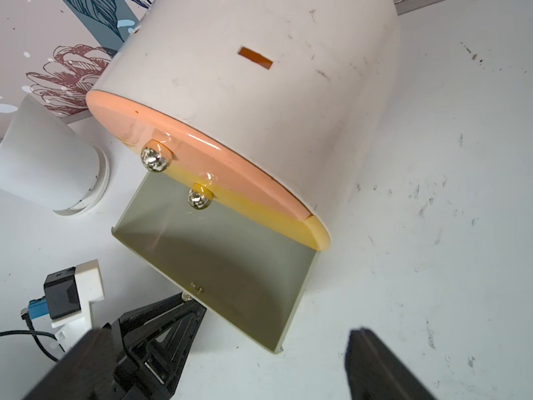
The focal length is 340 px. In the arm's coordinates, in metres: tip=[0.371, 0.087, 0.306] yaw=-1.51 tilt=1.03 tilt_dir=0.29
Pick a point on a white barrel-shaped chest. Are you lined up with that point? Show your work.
White barrel-shaped chest: at (263, 36)
Where the gripper would land if it went straight down: (336, 357)
Offset right in the image ≈ 0.004 m
Offset up in the image ≈ 0.162 m
Image right, in the arm's axes = (cos(yaw), sin(yaw)) = (cos(-1.51), sin(-1.51)) = (0.061, -0.998)
Image up, in the arm's axes = (-sin(yaw), cos(yaw)) = (0.998, 0.061)
Move = offset right * image right + offset up * image up = 0.004 * (0.061, -0.998) + 0.162 * (0.998, 0.061) = (0.162, 0.006) m
Target = tip + move = (0.371, 0.087) + (0.162, 0.006) = (0.533, 0.093) m
Distance to move = sqrt(0.162^2 + 0.006^2) = 0.162 m
Lined up (within 0.02 m)? 0.162 >= 0.02, so no
